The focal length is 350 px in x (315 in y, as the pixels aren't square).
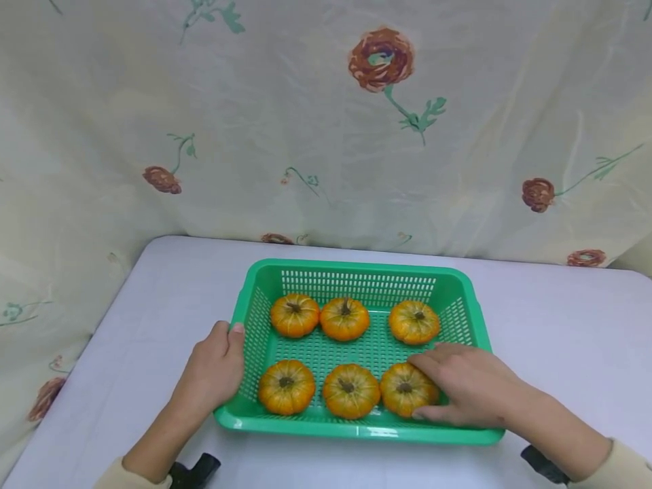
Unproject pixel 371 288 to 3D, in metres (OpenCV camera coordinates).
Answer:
(0.078, 0.085, 0.598)

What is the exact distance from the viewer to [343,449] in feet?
1.56

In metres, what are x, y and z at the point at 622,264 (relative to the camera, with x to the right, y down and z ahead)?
(0.578, 0.043, 0.666)

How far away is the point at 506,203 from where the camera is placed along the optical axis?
22.69 inches

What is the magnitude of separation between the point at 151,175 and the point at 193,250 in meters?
0.20

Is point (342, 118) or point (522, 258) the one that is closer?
point (342, 118)

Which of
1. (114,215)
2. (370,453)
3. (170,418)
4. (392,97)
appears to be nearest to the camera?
(170,418)

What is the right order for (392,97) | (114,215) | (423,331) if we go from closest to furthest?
(392,97) < (423,331) < (114,215)

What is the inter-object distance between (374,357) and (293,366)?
13.8 cm

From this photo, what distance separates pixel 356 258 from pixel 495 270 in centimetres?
27.3

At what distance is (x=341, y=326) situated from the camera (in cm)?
53.5

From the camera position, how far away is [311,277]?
61.8 cm

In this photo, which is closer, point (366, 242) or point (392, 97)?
point (392, 97)

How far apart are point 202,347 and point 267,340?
139 millimetres

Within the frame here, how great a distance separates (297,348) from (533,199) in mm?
457

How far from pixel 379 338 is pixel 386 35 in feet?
1.52

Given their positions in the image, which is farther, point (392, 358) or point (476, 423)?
point (392, 358)

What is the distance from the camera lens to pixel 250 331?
1.659 feet

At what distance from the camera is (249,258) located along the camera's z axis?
2.343 ft

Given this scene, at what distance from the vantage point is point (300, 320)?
1.766ft

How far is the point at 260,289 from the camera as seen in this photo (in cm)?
54.6

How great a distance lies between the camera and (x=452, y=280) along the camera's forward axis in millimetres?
544

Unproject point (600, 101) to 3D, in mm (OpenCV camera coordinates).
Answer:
(320, -184, 398)
